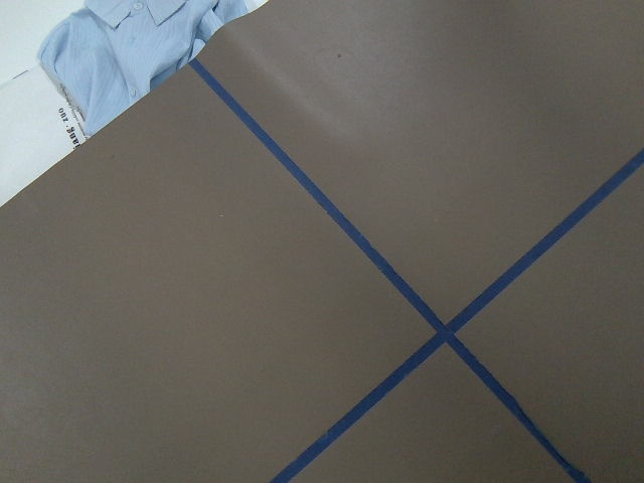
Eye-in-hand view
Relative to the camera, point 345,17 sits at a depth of fifty-one centimetres.
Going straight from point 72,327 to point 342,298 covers twenty-six centimetres.
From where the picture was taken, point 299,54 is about fifty centimetres away.
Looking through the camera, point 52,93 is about sixty-six centimetres away.
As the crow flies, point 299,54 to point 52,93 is thirty-nine centimetres.
